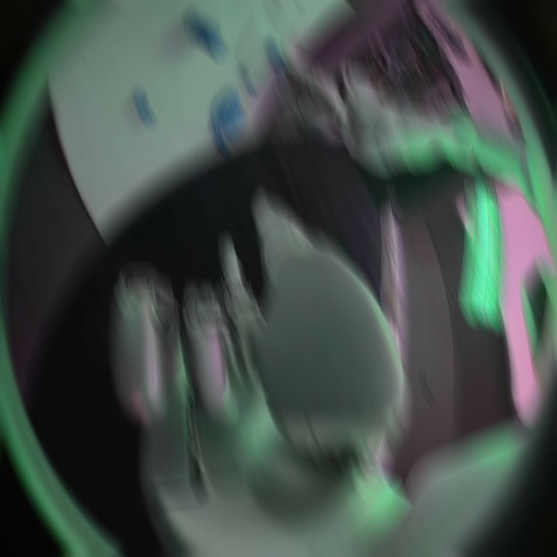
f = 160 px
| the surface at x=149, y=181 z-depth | 17.2 centimetres |
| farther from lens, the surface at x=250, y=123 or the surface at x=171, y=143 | the surface at x=250, y=123 |
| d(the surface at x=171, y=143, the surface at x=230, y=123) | 10.9 centimetres |
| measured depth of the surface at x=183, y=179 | 24.6 centimetres |
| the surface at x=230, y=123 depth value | 21.5 centimetres |
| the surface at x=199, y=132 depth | 19.2 centimetres |
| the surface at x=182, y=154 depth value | 20.1 centimetres |
